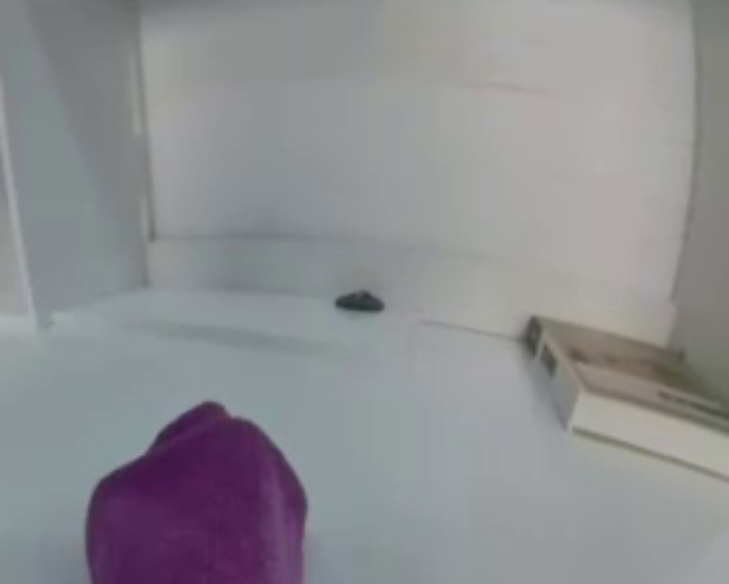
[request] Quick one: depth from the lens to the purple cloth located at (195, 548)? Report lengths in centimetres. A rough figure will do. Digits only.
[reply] 8
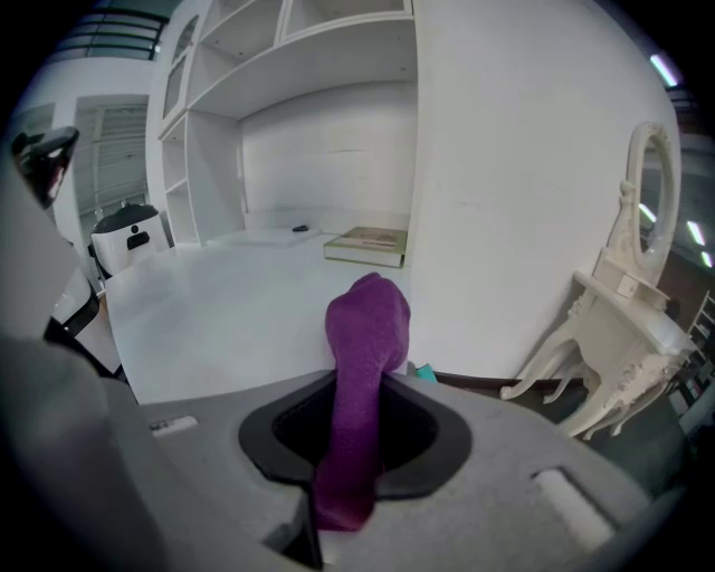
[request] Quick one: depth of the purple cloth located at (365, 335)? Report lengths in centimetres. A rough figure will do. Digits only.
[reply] 10
